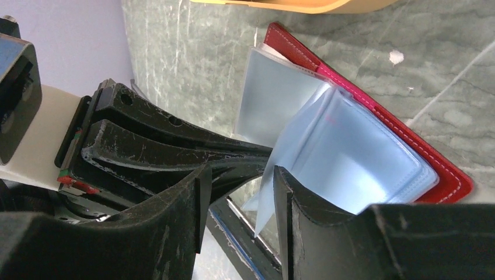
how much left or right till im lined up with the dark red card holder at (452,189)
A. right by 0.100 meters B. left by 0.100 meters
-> A
